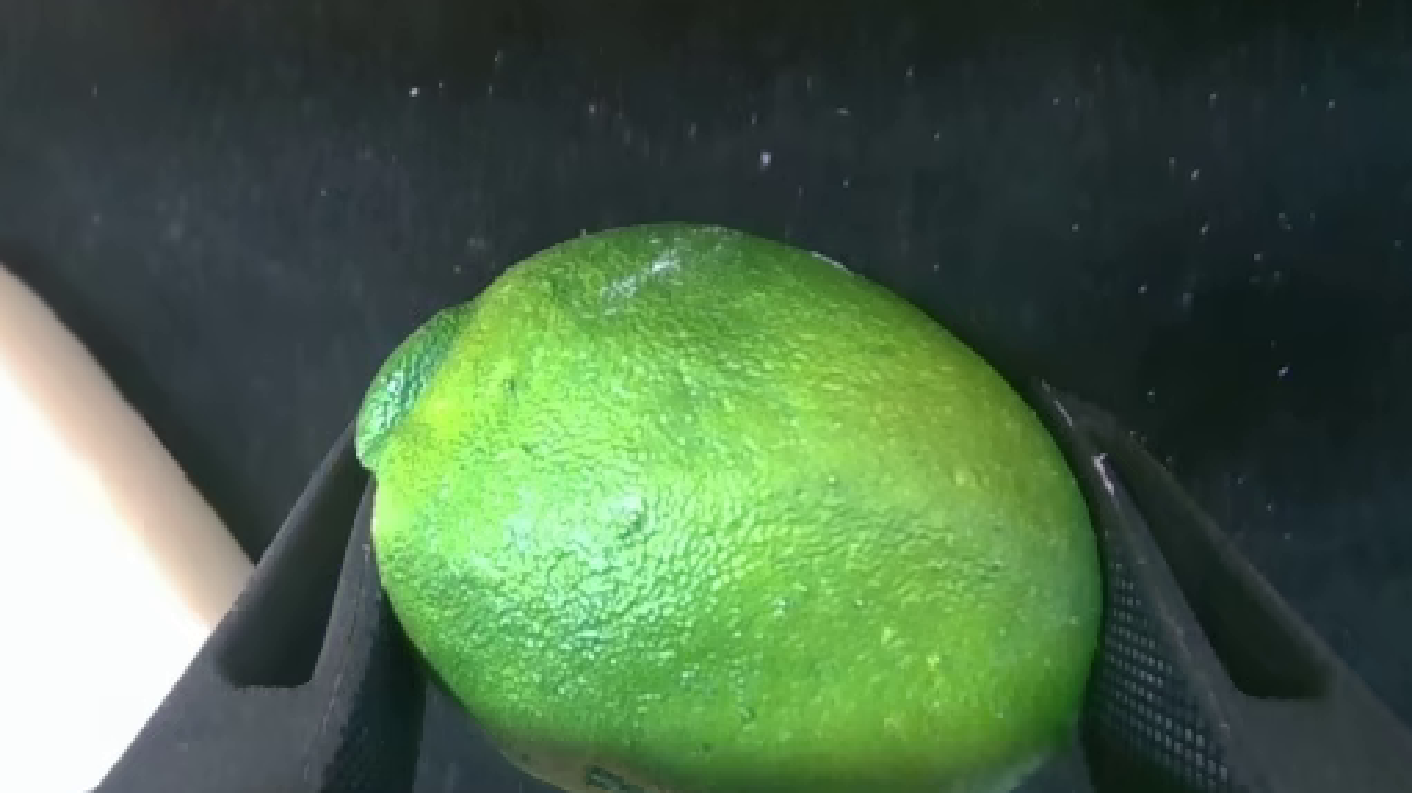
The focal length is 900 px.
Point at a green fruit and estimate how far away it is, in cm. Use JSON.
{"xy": [733, 529], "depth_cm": 7.8}
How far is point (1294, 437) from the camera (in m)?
0.121
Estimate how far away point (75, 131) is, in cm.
11.6
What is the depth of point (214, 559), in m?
0.132
